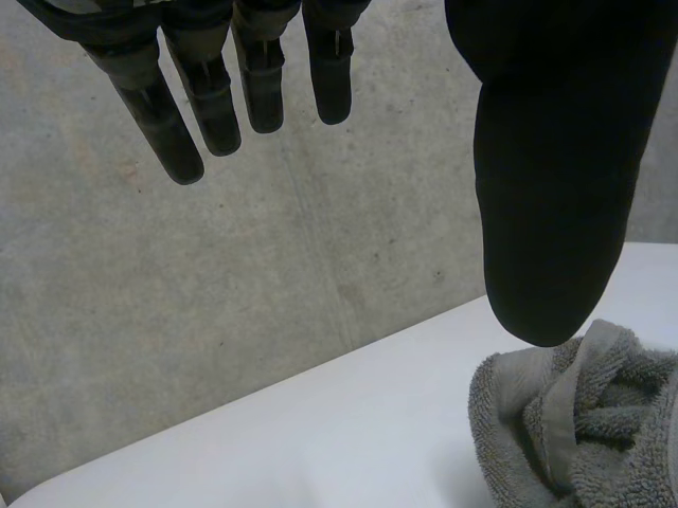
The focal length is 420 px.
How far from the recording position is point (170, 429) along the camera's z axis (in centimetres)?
66.6

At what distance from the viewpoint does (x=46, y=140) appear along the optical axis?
59.2cm

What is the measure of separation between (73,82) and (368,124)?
1.507ft

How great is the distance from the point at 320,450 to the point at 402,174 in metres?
0.49

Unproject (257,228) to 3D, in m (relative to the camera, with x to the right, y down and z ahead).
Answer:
(-0.137, -0.049, 0.694)

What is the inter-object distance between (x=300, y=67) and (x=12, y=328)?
23.50 inches

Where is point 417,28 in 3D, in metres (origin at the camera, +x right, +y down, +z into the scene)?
(0.143, -0.421, 0.757)

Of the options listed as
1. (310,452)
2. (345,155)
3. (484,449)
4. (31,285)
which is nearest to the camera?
(484,449)

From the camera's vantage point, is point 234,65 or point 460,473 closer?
point 460,473

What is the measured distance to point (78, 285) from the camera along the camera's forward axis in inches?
24.35

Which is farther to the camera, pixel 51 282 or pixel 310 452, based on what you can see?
pixel 51 282

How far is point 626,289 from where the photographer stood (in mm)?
669

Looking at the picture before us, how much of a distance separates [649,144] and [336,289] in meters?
0.81

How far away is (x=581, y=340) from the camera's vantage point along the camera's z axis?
0.28 meters

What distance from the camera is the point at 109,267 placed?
2.065 ft

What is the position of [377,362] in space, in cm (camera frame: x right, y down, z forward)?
(6.2, 17.2, 68.2)

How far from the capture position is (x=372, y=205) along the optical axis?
754mm

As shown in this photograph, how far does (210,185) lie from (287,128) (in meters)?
0.16

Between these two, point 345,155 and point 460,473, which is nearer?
point 460,473

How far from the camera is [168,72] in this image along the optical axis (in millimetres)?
635

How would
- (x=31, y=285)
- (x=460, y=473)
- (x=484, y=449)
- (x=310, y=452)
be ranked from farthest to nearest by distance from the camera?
(x=31, y=285), (x=310, y=452), (x=460, y=473), (x=484, y=449)

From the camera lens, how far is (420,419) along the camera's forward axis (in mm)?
492

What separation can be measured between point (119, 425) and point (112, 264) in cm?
25.7
